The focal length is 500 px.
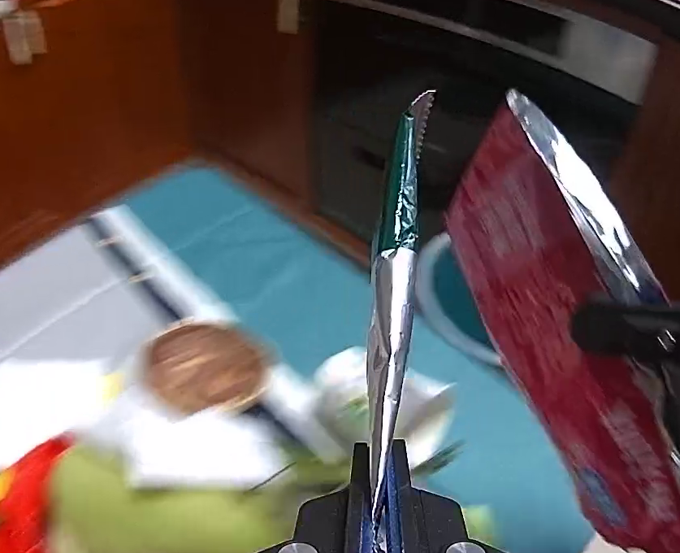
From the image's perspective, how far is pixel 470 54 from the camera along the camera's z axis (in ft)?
2.190

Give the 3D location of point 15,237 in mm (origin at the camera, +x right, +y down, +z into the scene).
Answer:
(-845, -127, 1108)

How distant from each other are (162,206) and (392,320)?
20.48 inches

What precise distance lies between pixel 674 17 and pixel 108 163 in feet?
4.215

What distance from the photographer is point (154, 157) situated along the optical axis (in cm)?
133.9

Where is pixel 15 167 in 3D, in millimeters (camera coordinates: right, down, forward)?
(-794, -289, 1020)

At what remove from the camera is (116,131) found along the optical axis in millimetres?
1200

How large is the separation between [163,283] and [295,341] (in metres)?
0.156

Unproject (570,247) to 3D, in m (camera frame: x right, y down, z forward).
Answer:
(0.086, -0.012, 0.173)

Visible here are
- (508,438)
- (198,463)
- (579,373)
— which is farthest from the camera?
(508,438)

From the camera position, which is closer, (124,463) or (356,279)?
(124,463)

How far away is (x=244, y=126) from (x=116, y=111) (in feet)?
1.148

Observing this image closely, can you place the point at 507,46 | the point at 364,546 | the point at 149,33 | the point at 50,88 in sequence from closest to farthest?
the point at 364,546
the point at 507,46
the point at 50,88
the point at 149,33

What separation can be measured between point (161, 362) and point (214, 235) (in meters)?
0.190

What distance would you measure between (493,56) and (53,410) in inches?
26.87

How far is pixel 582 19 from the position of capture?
514mm

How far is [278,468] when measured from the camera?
266mm

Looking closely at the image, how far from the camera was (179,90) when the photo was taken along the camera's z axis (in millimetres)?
1280

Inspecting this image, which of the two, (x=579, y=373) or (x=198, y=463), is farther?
(x=198, y=463)

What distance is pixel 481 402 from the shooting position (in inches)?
14.91

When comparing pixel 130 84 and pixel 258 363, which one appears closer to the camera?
pixel 258 363

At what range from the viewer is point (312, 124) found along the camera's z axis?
101.6cm

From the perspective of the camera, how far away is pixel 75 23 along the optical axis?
0.949 meters
